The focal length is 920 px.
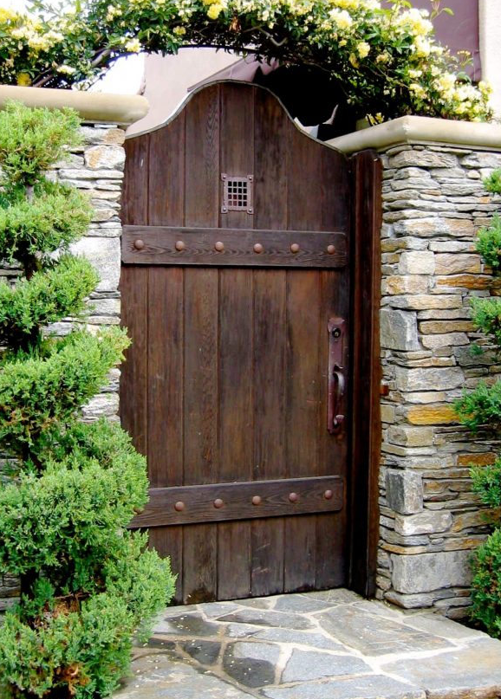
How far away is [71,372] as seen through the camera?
10.4 ft

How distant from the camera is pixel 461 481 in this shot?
439cm

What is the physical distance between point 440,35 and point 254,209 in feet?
4.73

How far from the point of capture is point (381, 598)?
4.45 metres

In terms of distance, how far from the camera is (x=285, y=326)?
4500 mm

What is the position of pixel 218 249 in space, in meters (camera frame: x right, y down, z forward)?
(-0.15, -0.46, 4.30)

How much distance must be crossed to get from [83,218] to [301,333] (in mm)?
1491

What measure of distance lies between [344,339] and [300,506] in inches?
33.5

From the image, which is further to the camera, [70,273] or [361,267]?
[361,267]

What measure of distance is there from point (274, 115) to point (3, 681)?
2755mm

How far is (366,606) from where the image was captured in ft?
14.3

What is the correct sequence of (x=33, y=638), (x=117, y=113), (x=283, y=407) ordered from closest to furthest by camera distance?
(x=33, y=638)
(x=117, y=113)
(x=283, y=407)

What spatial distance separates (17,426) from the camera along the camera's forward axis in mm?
3177

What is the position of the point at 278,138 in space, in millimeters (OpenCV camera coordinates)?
(135, -1015, 4440)

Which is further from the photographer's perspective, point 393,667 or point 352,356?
point 352,356

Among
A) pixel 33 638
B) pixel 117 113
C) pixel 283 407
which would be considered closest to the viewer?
pixel 33 638

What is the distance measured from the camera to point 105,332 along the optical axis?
3428 mm

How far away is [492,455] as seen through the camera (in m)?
4.44

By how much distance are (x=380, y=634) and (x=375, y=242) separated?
5.93 feet

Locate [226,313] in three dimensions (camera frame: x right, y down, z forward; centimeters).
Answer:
(-11, -17, 438)

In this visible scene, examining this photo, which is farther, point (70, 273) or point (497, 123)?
point (497, 123)

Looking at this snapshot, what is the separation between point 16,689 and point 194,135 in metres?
2.47

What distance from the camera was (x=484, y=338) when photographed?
443cm
